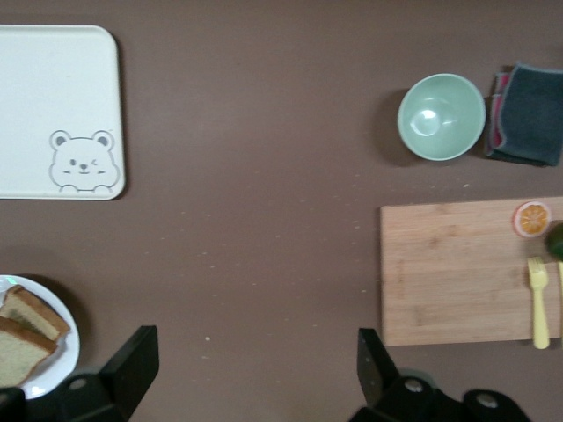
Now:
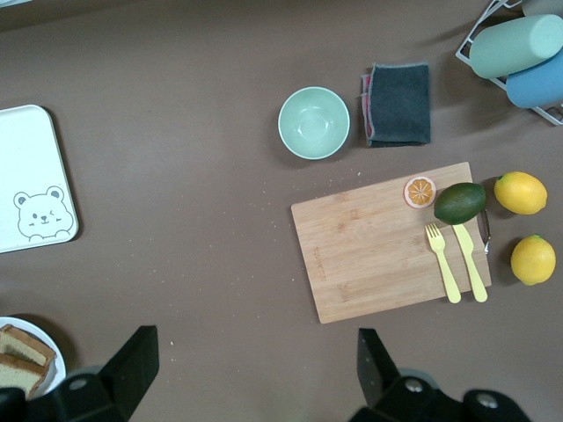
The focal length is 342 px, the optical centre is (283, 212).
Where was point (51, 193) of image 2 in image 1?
[98, 139]
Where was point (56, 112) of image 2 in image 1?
[124, 42]
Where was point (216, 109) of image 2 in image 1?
[319, 78]
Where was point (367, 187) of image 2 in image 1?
[474, 203]
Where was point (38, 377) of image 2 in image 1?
[45, 353]
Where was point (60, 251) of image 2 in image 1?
[95, 209]
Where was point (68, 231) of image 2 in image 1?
[110, 188]
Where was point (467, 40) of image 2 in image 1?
out of view
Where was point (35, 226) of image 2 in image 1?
[71, 174]
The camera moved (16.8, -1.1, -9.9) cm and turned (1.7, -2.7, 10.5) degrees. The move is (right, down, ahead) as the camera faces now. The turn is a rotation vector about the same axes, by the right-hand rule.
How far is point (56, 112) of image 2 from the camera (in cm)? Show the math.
In image 1: (124, 42)
Lens distortion: small
With the camera's turn undone = (124, 42) rotated by (-1.7, 2.7, -10.5) degrees = (119, 87)
Parallax in x = 119 - 56 = 63 px
Pixels from centre = 119 - 283 = -164 px
Depth = (focal length × move right - pixels from centre × move ahead) / parallax = (342 × 16.8 - (-164) × (-9.9)) / 63 = (5745.6 - 1623.6) / 63 = 4122 / 63 = 65.4 cm
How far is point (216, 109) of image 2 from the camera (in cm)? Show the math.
In image 1: (319, 78)
Lens distortion: small
With the camera's turn undone = (319, 78) rotated by (-1.7, 2.7, -10.5) degrees = (311, 83)
Parallax in x = 311 - 216 = 95 px
Pixels from centre = 311 - 283 = 28 px
Depth = (focal length × move right - pixels from centre × move ahead) / parallax = (342 × 16.8 - 28 × (-9.9)) / 95 = (5745.6 - (-277.2)) / 95 = 6022.8 / 95 = 63.4 cm
